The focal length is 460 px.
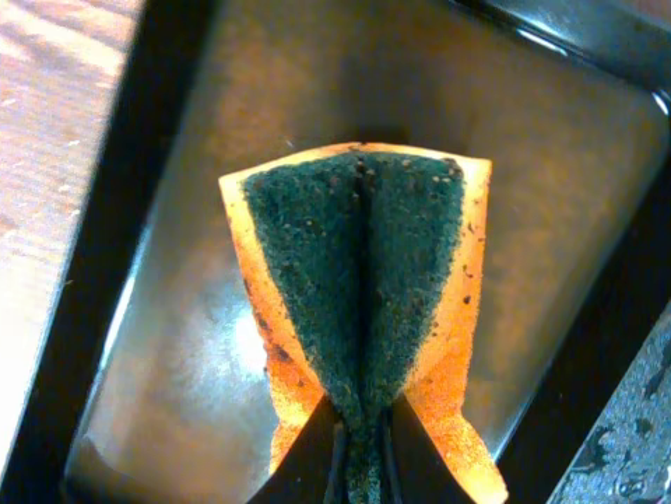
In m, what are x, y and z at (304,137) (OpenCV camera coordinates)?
(-0.012, -0.043, 0.174)

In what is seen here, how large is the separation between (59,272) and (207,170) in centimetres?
8.0

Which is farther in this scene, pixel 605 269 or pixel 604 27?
pixel 605 269

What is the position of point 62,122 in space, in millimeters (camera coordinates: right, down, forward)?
(-107, -51, 183)

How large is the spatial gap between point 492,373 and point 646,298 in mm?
67

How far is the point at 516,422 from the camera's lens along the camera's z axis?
0.193 meters

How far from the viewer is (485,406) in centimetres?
19.3

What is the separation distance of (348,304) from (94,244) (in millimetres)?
111

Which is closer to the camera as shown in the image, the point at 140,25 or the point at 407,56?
the point at 140,25

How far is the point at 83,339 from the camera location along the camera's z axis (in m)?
0.179

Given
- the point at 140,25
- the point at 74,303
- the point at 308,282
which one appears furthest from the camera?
the point at 74,303

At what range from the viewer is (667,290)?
14.3 centimetres

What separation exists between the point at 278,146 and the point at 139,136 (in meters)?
0.048

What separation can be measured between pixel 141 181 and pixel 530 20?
0.495 feet

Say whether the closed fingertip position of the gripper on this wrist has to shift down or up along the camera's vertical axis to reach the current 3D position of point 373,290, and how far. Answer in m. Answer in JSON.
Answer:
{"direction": "up", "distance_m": 0.027}

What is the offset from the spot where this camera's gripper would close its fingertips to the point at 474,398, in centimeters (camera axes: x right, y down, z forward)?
(5.5, 2.9, 9.7)

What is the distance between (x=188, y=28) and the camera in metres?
0.155

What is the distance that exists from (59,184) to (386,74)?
137 mm

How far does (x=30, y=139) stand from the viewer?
7.32 inches

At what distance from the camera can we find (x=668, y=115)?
16.0 cm

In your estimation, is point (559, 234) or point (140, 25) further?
point (559, 234)

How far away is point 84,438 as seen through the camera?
208 mm

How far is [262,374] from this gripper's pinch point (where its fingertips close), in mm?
110

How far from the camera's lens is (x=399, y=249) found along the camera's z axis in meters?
0.089

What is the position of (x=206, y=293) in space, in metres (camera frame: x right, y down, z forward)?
(-0.053, 0.017, 0.190)

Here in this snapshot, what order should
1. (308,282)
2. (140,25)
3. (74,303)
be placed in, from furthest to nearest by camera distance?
(74,303) → (140,25) → (308,282)

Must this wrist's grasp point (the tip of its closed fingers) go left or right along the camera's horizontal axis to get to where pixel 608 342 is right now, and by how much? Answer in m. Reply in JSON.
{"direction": "right", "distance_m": 0.095}
